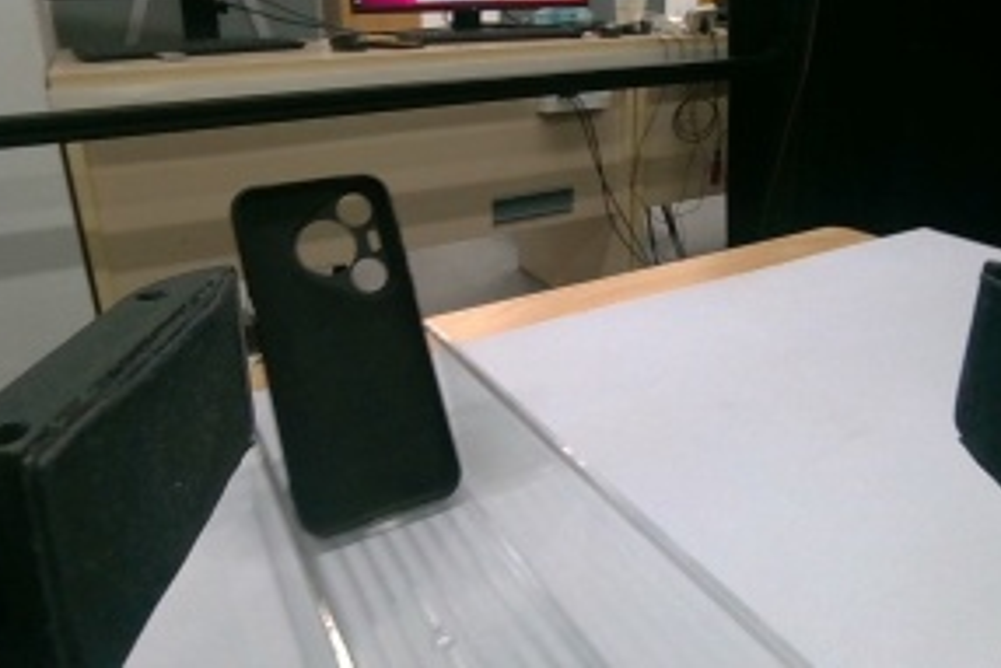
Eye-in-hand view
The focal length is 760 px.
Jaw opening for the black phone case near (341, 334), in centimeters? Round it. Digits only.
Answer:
8
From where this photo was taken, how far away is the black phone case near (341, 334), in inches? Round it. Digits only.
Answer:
14
